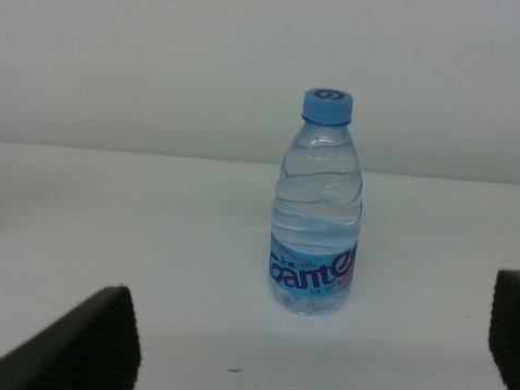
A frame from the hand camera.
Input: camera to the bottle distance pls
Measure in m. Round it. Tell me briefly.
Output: Roughly 0.33 meters from the viewpoint.
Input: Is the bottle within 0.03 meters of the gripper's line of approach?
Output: no
